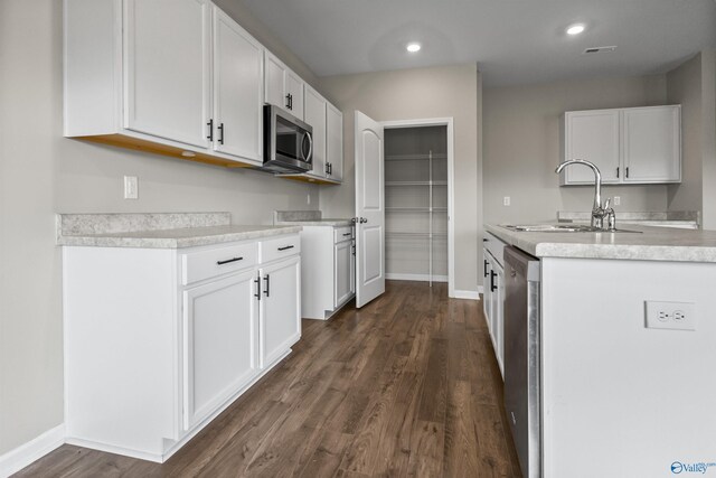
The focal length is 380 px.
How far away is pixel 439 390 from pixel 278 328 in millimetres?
991

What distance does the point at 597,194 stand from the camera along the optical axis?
6.44 ft

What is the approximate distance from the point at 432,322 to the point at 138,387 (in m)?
2.35

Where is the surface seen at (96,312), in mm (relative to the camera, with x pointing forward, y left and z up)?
(1554, 1065, -301)

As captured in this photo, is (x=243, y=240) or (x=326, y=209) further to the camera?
(x=326, y=209)

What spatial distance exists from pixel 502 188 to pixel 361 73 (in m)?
2.29

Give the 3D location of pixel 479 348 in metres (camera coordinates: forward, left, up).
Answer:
(2.67, -0.85, -0.77)

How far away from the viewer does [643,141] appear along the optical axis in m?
4.29

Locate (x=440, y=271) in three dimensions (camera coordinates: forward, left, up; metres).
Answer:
(5.30, -1.14, -0.45)

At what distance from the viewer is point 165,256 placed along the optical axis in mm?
1473

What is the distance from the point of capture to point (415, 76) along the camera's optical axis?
4.30 m

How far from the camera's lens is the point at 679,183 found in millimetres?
4254

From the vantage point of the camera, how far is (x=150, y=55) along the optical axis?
168cm

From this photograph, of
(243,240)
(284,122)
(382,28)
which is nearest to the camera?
(243,240)

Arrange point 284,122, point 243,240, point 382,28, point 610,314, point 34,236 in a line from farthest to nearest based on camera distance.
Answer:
point 382,28, point 284,122, point 243,240, point 34,236, point 610,314

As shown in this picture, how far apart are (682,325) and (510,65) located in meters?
3.90

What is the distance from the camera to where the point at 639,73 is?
441 centimetres

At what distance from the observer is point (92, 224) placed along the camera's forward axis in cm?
170

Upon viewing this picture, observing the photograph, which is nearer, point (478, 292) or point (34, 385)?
point (34, 385)

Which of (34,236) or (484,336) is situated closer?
(34,236)

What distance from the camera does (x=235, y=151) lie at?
2.32 meters

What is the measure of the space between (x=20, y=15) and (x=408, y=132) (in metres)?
4.45

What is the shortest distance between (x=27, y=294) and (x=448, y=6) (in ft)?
10.7
